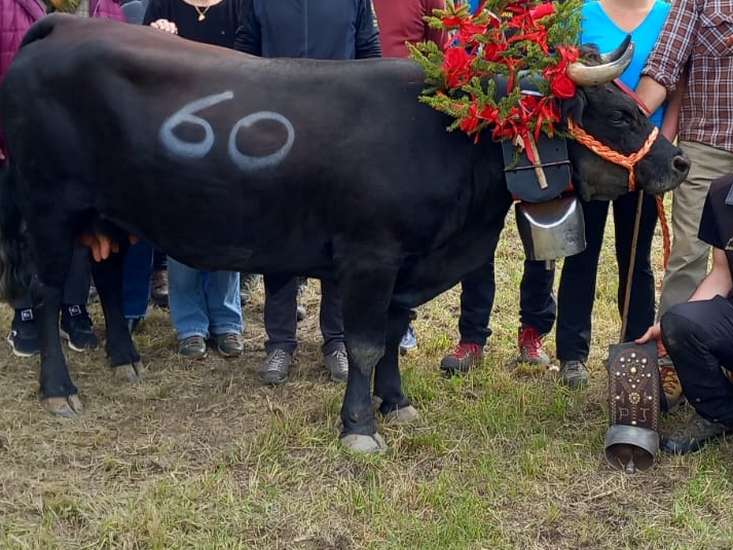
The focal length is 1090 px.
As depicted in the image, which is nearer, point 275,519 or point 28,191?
point 275,519

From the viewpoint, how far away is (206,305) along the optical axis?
6.18 metres

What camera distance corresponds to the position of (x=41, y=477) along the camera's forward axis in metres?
4.65

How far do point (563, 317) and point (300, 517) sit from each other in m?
1.88

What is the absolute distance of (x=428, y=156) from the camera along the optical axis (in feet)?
15.5

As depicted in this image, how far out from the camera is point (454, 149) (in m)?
4.76

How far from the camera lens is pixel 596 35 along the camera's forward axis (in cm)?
513

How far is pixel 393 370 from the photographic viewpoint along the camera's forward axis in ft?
17.0

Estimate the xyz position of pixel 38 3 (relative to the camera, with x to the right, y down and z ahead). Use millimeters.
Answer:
(-1632, -1360, 5465)

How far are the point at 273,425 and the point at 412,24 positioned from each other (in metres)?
2.12

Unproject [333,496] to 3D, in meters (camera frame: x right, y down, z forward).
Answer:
(-0.12, 0.85, 4.40)

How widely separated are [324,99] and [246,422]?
1.54 metres

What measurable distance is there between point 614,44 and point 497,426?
1887 millimetres

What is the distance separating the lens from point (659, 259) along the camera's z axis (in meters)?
8.01

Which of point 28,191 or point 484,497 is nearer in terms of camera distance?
point 484,497

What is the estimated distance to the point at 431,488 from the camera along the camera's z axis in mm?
4397

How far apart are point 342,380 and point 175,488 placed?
1.38 metres

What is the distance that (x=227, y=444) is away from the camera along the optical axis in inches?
194

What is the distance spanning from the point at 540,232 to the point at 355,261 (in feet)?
2.67

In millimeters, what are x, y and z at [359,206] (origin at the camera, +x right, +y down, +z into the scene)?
(-28, -301, 4707)
